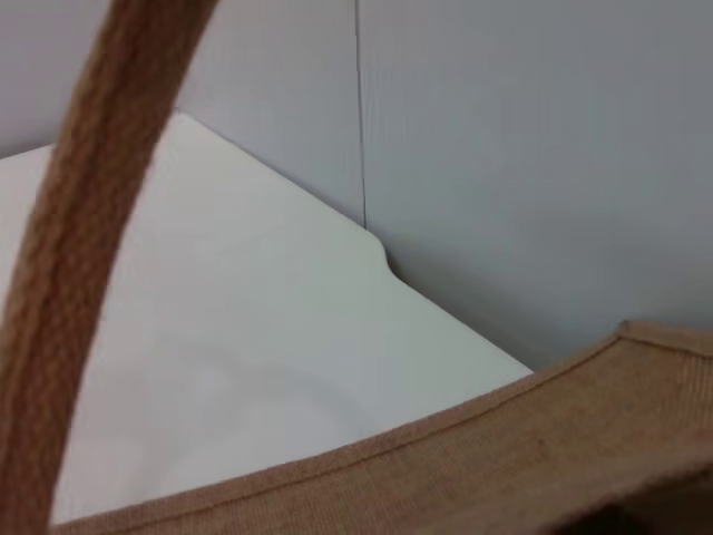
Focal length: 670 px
> Give me the direct distance from the grey wall at <534, 166> to the spot at pixel <50, 94>. Report lengths in inches. Round it. Leave out the unit.
22
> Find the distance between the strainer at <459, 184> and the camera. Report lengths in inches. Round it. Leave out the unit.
not in view
> For this image, determine the depth of the spot at pixel <210, 88>. Report lengths in inches. Round it. Leave out the unit.
28
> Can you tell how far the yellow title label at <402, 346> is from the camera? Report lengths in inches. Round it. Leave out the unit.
no yellow title label visible
> depth of the spot at pixel <392, 40>
Report lengths in inches. Round it. Leave out the unit.
18
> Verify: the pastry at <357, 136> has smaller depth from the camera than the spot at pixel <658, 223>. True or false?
no pastry in this image
